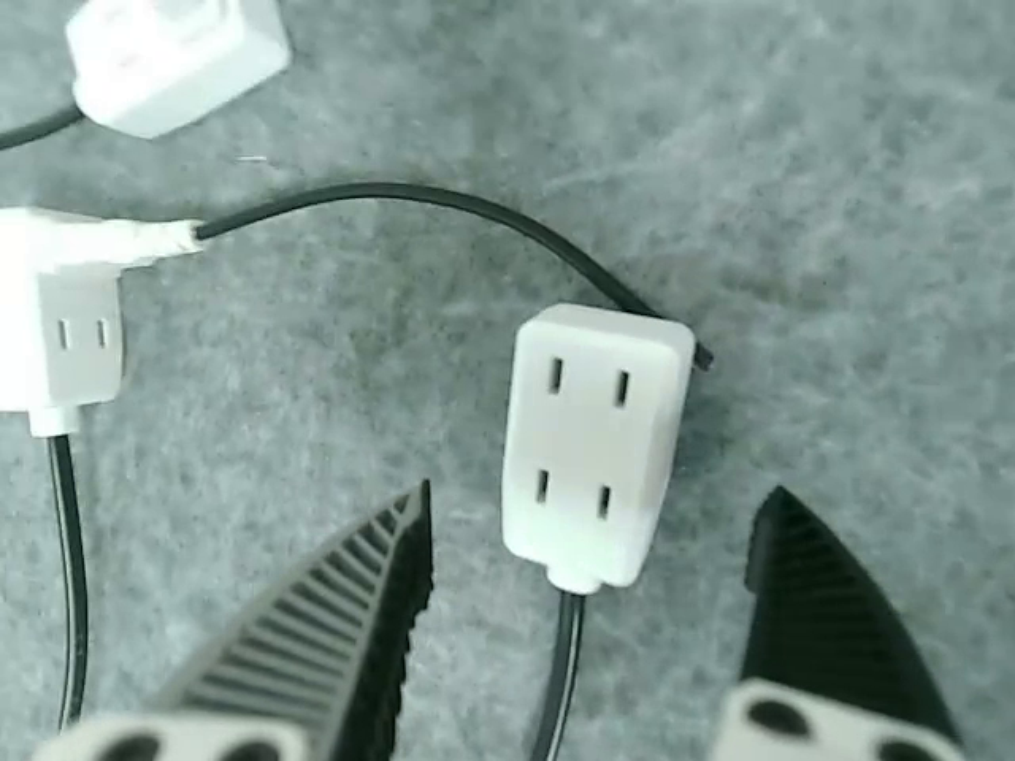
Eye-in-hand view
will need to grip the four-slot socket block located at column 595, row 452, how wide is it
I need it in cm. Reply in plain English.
To fit around the four-slot socket block located at column 595, row 452, the fingers should spread 3.1 cm.
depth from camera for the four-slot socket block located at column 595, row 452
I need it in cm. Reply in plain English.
The four-slot socket block located at column 595, row 452 lies at roughly 13.2 cm from the camera.
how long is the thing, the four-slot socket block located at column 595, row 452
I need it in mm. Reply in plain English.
Based on the photo, the length of the four-slot socket block located at column 595, row 452 is estimated at 54 mm.
